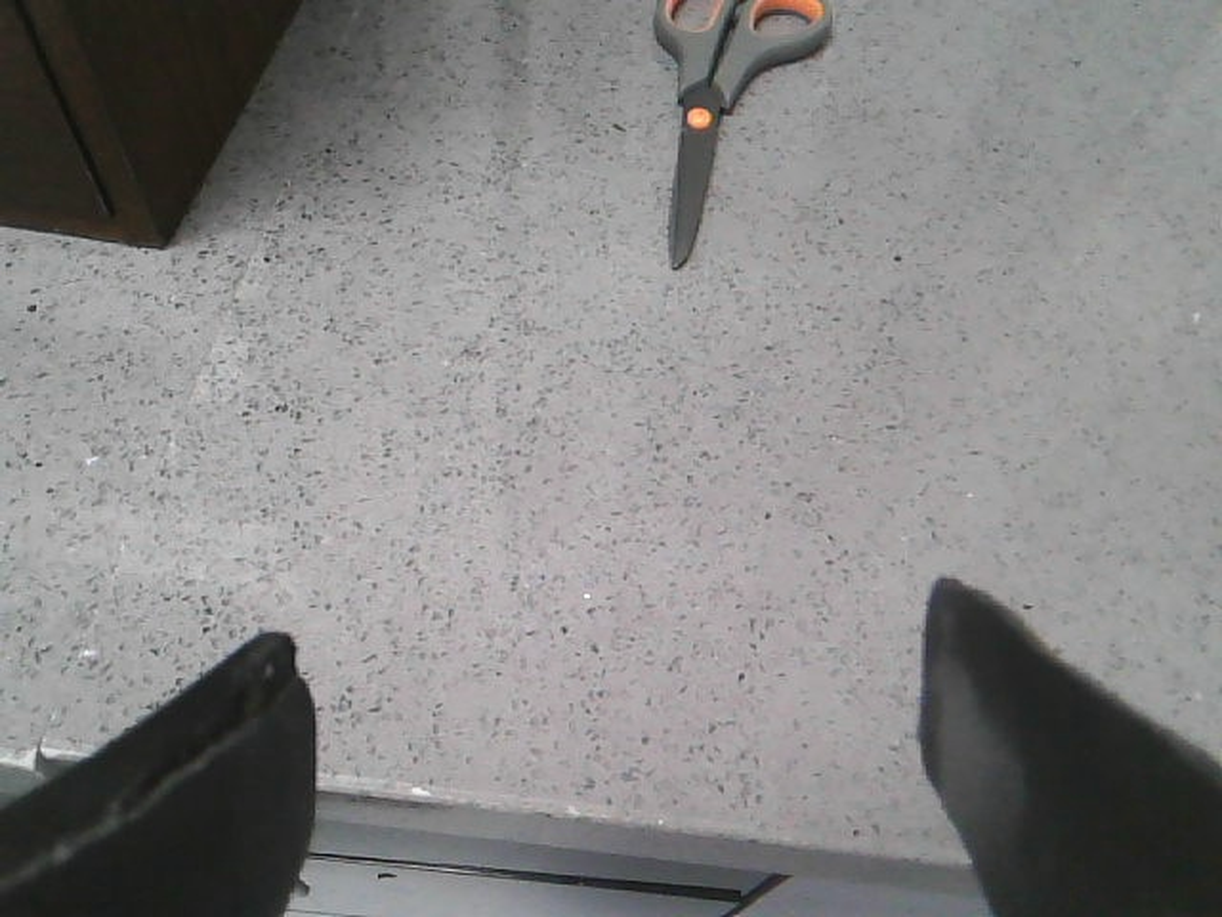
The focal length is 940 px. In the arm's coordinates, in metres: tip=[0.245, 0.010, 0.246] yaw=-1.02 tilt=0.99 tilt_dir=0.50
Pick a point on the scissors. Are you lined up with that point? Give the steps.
Scissors: at (718, 56)
Spot straight below the gripper: (591, 906)
Error right in the picture ~ 0.057 m
Error up in the picture ~ 0.339 m
Picture right, in the arm's axes = (cos(yaw), sin(yaw)) = (cos(-1.02), sin(-1.02)) = (0.523, -0.852)
Picture up, in the arm's axes = (-sin(yaw), cos(yaw)) = (0.852, 0.523)
Move = error right * picture right + error up * picture up = 0.057 * (0.523, -0.852) + 0.339 * (0.852, 0.523) = (0.319, 0.129) m
New position = tip + move = (0.245, 0.010) + (0.319, 0.129) = (0.564, 0.139) m
Distance to move = sqrt(0.319**2 + 0.129**2) = 0.344 m
Lined up (within 0.02 m)? 0.344 >= 0.02, so no
